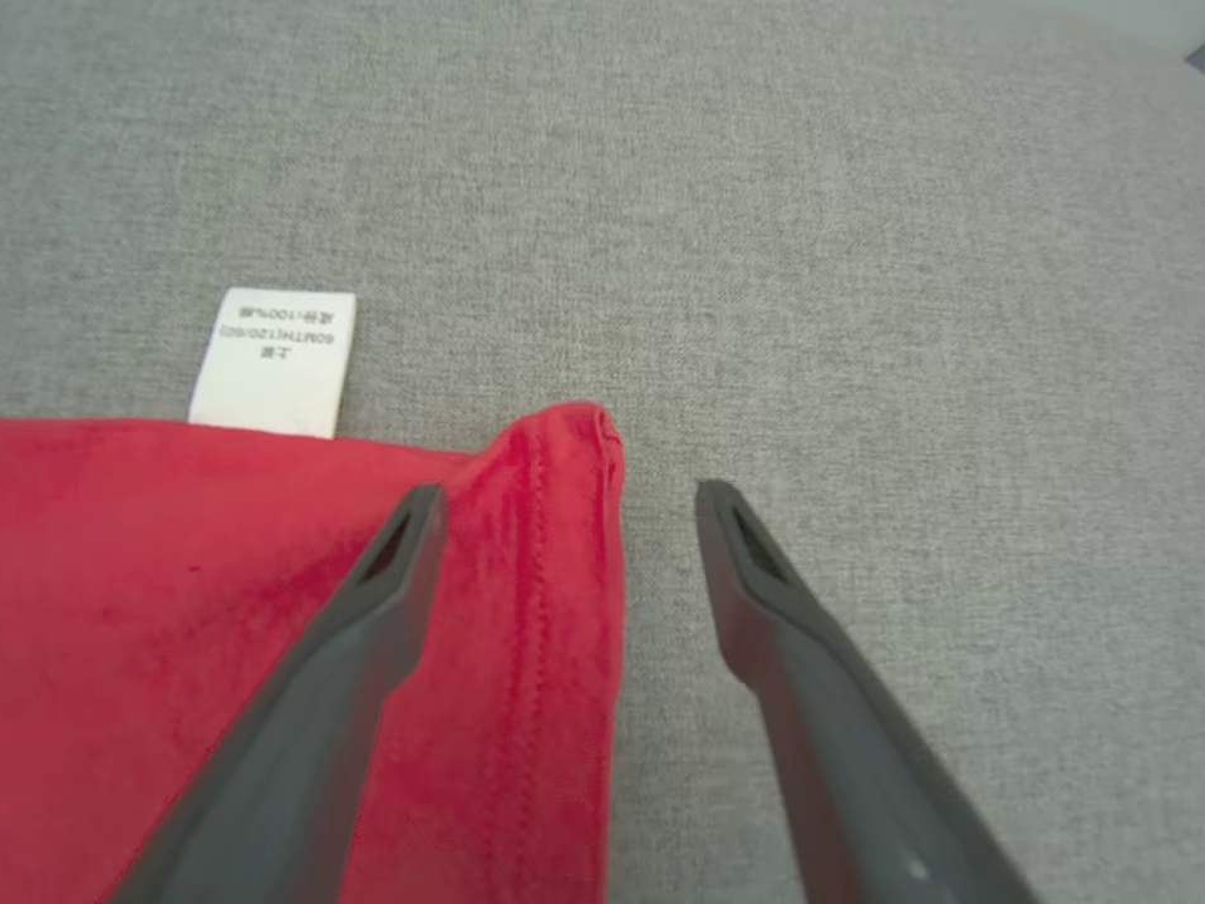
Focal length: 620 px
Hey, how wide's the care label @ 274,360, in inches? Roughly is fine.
approximately 1 in
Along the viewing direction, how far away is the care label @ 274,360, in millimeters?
approximately 121 mm
